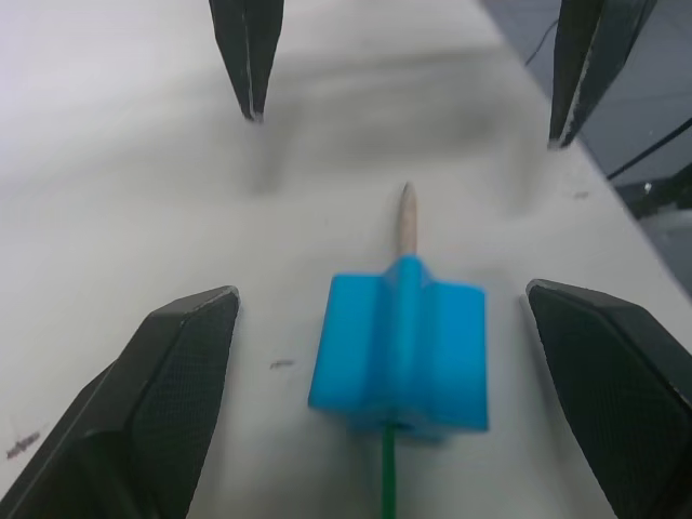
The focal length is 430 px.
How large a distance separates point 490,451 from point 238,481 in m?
0.053

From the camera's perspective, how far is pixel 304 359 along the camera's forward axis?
101mm

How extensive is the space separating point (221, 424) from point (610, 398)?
0.252 feet

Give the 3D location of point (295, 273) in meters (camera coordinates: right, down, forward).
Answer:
(-0.013, 0.004, 0.114)

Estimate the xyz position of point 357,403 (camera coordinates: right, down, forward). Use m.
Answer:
(0.002, 0.025, 0.074)

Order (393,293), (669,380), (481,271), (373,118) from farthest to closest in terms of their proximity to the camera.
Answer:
(373,118)
(481,271)
(393,293)
(669,380)

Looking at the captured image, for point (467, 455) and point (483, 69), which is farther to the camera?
point (483, 69)

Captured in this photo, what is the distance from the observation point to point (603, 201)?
0.403ft

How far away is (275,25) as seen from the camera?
106 mm

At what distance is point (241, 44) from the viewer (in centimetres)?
9.9

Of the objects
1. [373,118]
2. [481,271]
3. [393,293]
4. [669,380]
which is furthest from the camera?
[373,118]

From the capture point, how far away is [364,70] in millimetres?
159

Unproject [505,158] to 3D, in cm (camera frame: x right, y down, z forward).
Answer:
(5.0, -3.1, 13.2)

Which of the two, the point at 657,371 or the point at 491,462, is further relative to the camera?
the point at 491,462

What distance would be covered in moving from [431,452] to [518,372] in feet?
0.090

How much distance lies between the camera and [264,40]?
4.02 inches

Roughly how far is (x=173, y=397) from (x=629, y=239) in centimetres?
12.0

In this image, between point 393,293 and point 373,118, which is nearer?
point 393,293

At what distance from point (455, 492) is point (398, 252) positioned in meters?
0.058

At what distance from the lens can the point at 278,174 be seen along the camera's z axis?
0.437 feet

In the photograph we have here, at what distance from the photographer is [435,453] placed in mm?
88

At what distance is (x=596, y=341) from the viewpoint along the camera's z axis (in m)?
0.073

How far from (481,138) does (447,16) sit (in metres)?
0.073
